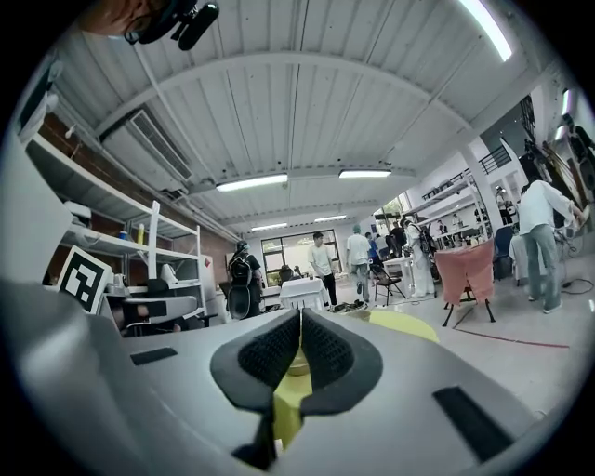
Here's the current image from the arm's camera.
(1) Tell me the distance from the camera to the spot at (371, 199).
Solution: 487cm
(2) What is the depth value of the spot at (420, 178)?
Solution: 314cm
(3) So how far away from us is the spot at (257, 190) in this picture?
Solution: 314cm
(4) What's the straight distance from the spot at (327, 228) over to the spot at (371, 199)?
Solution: 201cm
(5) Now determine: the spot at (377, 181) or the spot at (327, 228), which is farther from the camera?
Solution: the spot at (327, 228)
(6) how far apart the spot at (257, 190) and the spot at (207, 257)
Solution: 187cm
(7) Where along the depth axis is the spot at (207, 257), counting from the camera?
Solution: 248cm
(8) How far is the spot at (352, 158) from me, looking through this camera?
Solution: 259cm
